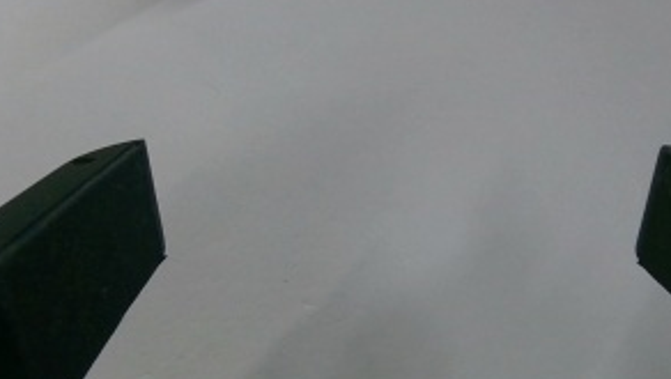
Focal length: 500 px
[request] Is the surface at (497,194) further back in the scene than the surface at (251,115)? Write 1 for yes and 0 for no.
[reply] 0
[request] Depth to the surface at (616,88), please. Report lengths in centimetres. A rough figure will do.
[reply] 18 centimetres
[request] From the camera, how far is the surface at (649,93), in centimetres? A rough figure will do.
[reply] 18 centimetres
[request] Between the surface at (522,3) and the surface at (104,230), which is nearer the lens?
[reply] the surface at (104,230)
